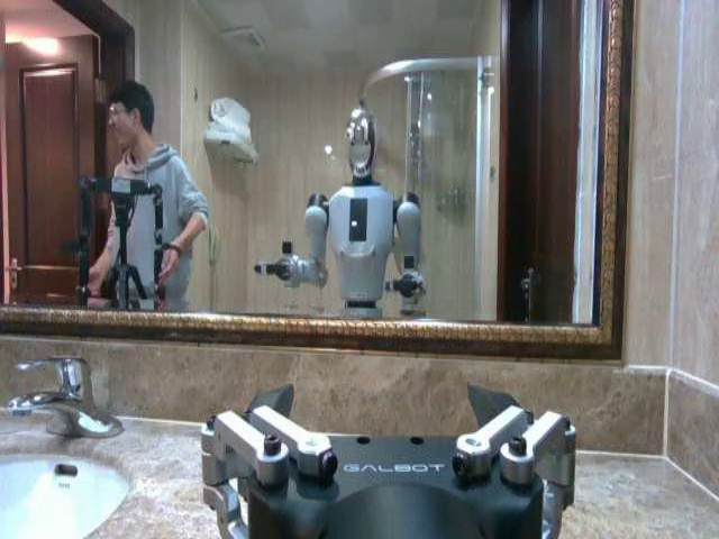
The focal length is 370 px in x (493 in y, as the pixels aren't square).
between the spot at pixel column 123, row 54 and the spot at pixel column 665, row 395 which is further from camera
The spot at pixel column 123, row 54
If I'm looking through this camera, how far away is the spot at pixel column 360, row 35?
2.35 m
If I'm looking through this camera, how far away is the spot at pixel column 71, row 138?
1.79 m
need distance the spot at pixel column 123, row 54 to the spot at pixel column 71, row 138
0.40 m
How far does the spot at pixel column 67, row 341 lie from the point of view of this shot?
0.79 m
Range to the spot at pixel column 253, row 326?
0.73 m
